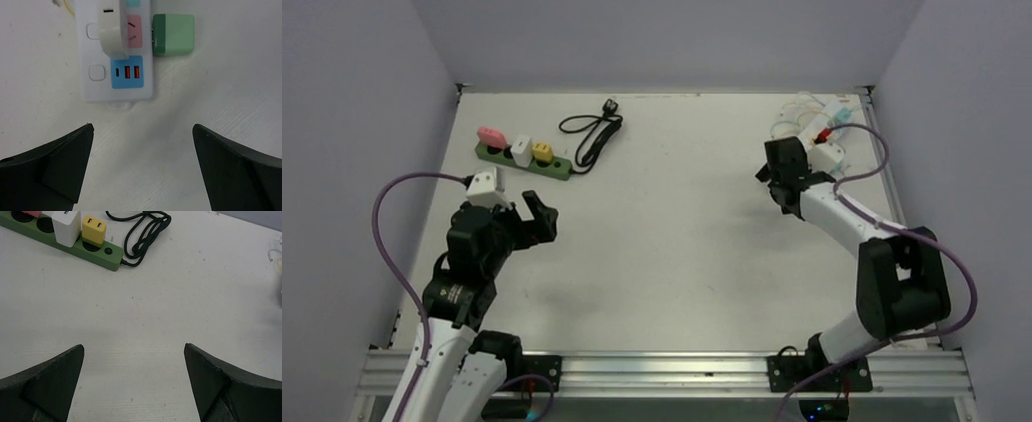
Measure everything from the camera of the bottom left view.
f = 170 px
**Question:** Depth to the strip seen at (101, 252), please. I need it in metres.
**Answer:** around 0.351 m

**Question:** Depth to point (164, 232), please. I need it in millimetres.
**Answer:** around 463 mm

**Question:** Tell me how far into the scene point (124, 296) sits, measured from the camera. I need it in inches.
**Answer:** around 14.4 in

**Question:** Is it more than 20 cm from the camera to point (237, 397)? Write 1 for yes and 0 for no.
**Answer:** 0

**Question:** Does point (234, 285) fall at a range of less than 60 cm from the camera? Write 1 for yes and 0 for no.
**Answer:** 1

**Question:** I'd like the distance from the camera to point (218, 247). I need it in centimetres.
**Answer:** around 51.1 cm

